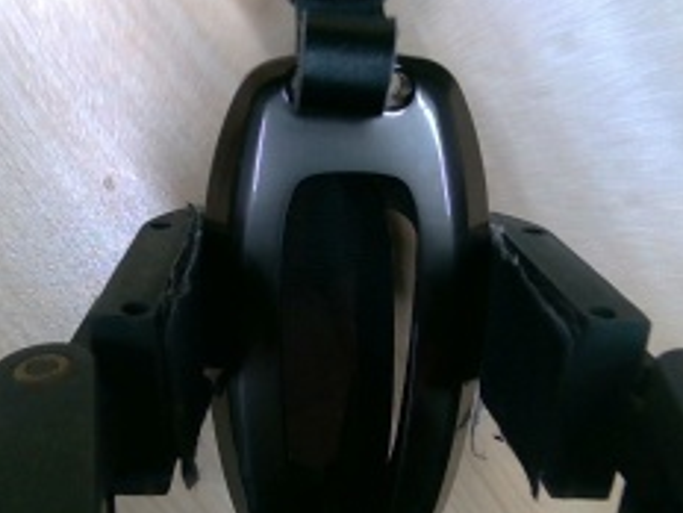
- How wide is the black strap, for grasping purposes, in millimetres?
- 11 mm
